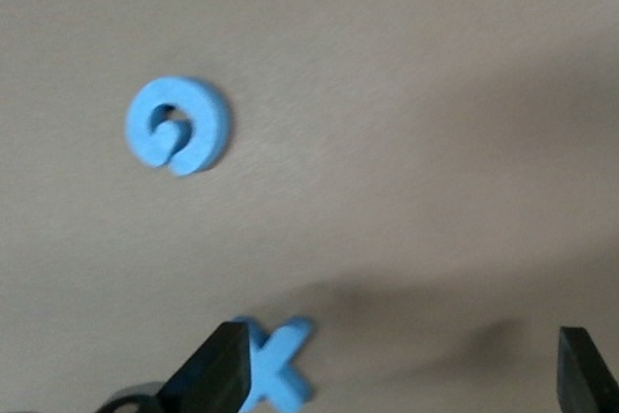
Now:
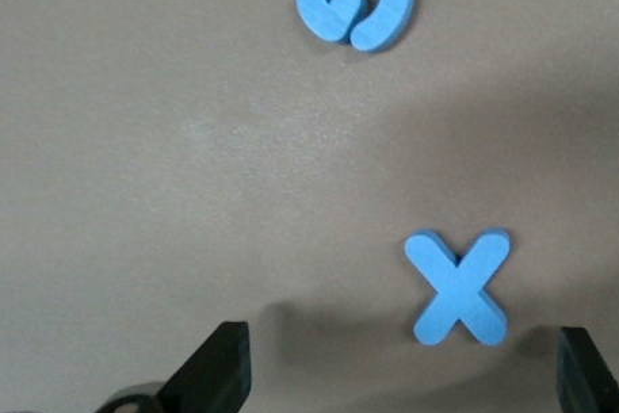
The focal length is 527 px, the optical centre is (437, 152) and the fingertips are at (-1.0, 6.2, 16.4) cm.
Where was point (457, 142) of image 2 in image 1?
[266, 246]
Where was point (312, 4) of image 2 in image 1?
[138, 137]
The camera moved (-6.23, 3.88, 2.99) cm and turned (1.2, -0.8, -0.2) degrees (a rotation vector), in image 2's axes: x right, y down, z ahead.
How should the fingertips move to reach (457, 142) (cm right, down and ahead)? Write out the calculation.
Same point in image 1: (266, 246)
Lens distortion: small
Without the rotation = (266, 246) rotated by (-1.2, 0.8, 0.2) degrees = (273, 256)
Parallax in x = 273 - 457 = -184 px
Pixels from centre = 273 - 437 = -164 px
Depth = (focal length * move right - pixels from centre * move ahead) / parallax = (527 * (-6.23) - (-164) * 2.99) / (-184) = (-3283.21 - (-490.36)) / (-184) = -2792.85 / (-184) = 15.2 cm
Right of the camera = (x - centre x) * depth / focal length = (457 - 437) * 15.2 / 527 = 0.6 cm
Down from the camera = (y - centre y) * depth / focal length = (142 - 152) * 15.2 / 527 = -0.3 cm
From the fingertips = (right, down, depth) - fingertips = (0.6, -0.3, 15.2) - (-1.0, 6.2, 16.4) = (1.6, -6.5, -1.2) cm
Between the fingers? no
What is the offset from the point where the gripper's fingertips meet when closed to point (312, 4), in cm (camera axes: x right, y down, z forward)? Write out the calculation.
Same point in image 1: (138, 137)
Lens distortion: small
Without the rotation = (138, 137) rotated by (-1.2, 0.8, 0.2) degrees = (148, 147)
Parallax in x = 148 - 312 = -164 px
Pixels from centre = 148 - 437 = -289 px
Depth = (focal length * move right - pixels from centre * move ahead) / parallax = (527 * (-6.23) - (-289) * 2.99) / (-164) = (-3283.21 - (-864.11)) / (-164) = -2419.1 / (-164) = 14.8 cm
Right of the camera = (x - centre x) * depth / focal length = (312 - 437) * 14.8 / 527 = -3.5 cm
Down from the camera = (y - centre y) * depth / focal length = (4 - 152) * 14.8 / 527 = -4.2 cm
From the fingertips = (right, down, depth) - fingertips = (-3.5, -4.2, 14.8) - (-1.0, 6.2, 16.4) = (-2.5, -10.4, -1.6) cm
Between the fingers? no
